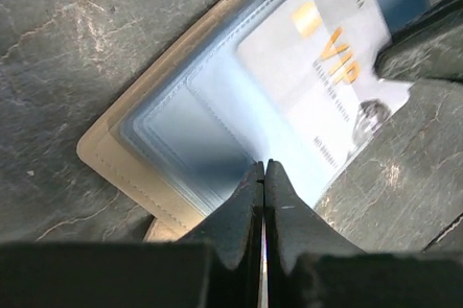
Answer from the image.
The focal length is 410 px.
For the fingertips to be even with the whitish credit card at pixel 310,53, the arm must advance 0.034 meters.
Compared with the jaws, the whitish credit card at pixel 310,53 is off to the right.
